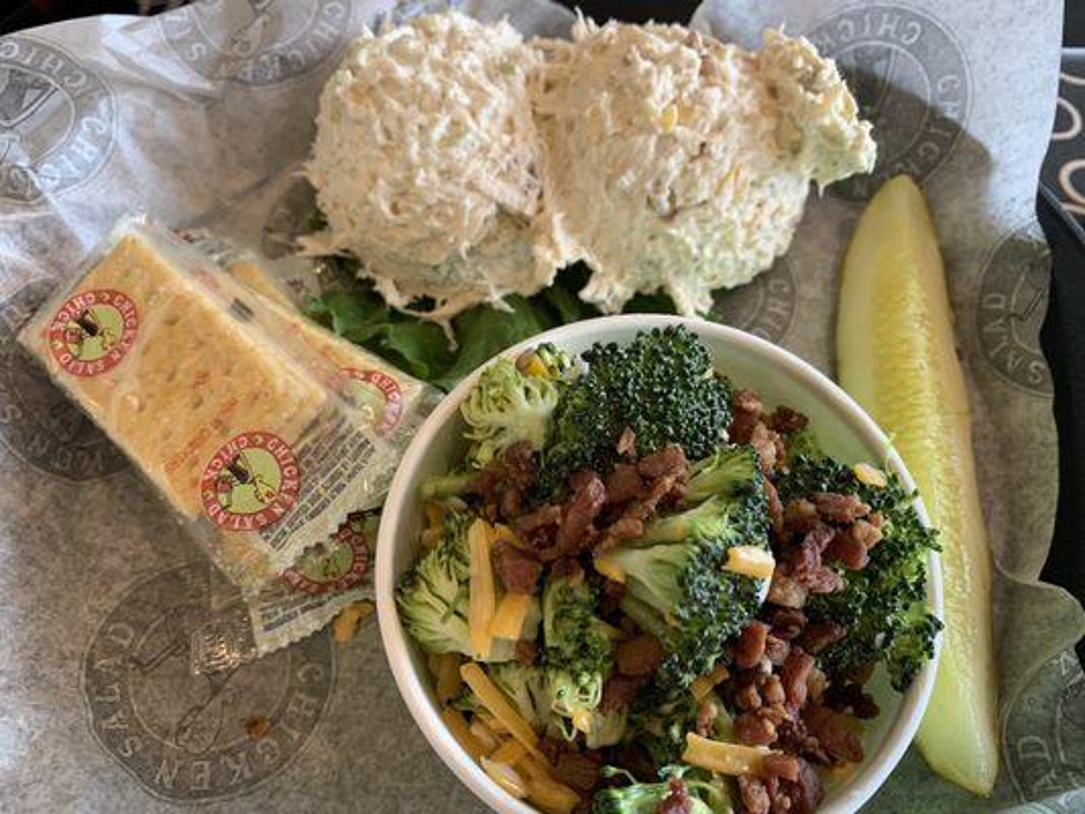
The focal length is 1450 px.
Q1. Please identify which of the yellow cheese shred at (481, 589) and the pickle spear is nearest the camera.
A. the pickle spear
B. the yellow cheese shred
A1. B

Q2. closest to cam between the spot at pixel (676, 188) and the broccoli floret at (878, 585)?
A. the broccoli floret at (878, 585)
B. the spot at pixel (676, 188)
A2. A

Q3. What's the distance to the cracker packet at (210, 401) from the camera position?
A. 19.4 inches
B. 11.1 inches
A3. B

Q4. What's the depth of the spot at pixel (796, 589) in this frame?
A. 9.4 inches
B. 13.9 inches
C. 4.3 inches
D. 6.4 inches
A4. A

Q5. Please estimate how far the cracker packet at (210, 401) lies from the pickle spear at (935, 456).
A. 5.9 inches
B. 11.4 inches
A5. A

Q6. depth of the spot at pixel (603, 566)
A. 5.8 inches
B. 9.4 inches
C. 3.6 inches
D. 2.2 inches
A6. B

Q7. Give the depth of the spot at pixel (855, 552) relative to the camera.
A. 5.7 inches
B. 9.6 inches
C. 3.4 inches
A7. B

Q8. Judging from the image, how far is the yellow cheese shred at (481, 589) from the broccoli floret at (878, 585)?
A. 1.5 inches
B. 2.7 inches
C. 0.8 inches
D. 4.8 inches
A8. B

